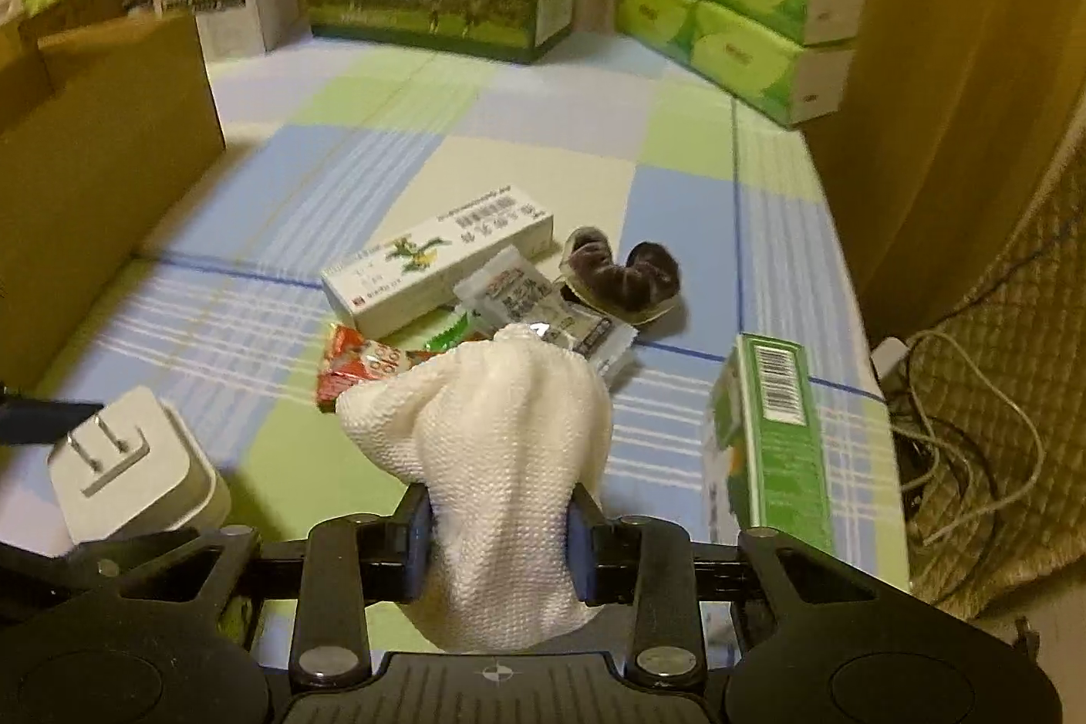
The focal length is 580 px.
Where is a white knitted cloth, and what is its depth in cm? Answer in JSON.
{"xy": [500, 427], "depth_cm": 12.4}
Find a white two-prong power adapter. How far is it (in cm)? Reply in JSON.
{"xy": [132, 471], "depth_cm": 17.0}
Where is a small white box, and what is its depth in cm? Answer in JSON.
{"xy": [397, 280], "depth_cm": 28.4}
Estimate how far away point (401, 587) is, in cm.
9.4
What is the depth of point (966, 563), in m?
0.49
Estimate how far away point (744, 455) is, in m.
0.20
